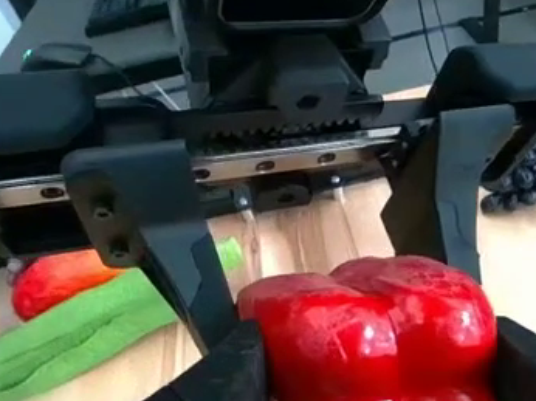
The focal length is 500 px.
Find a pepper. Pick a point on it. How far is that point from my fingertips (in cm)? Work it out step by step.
Where the fingertips would meet: at (382, 339), depth ≈ 10.9 cm
Pepper: at (377, 329), depth ≈ 9.2 cm
Forward = object depth - fingertip depth = 9.2 - 10.9 = -1.7 cm
Right of the fingertips ≈ -0.3 cm
Down from the fingertips ≈ -0.5 cm
Straight-line distance = √(forward² + right² + down²) = √((-1.7)² + (-0.3)² + (-0.5)²) = 1.8 cm
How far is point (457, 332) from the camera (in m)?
0.09
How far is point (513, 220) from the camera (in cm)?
51.4
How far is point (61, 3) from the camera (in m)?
1.09
